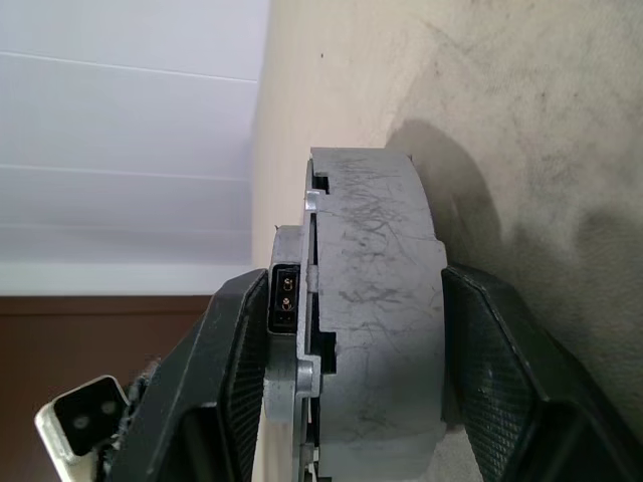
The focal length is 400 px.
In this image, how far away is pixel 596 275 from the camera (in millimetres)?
68

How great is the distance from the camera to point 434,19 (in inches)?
4.61

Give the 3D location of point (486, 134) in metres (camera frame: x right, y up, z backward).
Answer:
(0.040, 0.025, -0.094)

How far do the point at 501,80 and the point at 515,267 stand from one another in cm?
4.2

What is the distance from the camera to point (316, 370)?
74mm

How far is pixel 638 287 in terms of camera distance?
62mm

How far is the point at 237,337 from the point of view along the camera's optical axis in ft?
0.225

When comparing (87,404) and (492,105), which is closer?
(492,105)

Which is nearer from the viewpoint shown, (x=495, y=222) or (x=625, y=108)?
(x=625, y=108)

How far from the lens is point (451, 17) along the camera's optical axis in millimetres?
108

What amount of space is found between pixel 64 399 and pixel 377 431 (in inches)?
9.79

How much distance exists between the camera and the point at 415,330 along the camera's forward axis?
77mm

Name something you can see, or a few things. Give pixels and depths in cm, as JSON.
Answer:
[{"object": "grey lid", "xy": [377, 302], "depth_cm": 7.8}]

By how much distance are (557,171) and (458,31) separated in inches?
2.09

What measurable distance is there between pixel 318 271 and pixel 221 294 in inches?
0.80

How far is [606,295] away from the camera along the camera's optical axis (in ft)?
0.217

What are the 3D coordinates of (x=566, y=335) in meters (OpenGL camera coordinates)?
(0.046, -0.018, -0.073)

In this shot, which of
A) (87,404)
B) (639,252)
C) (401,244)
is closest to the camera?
(639,252)
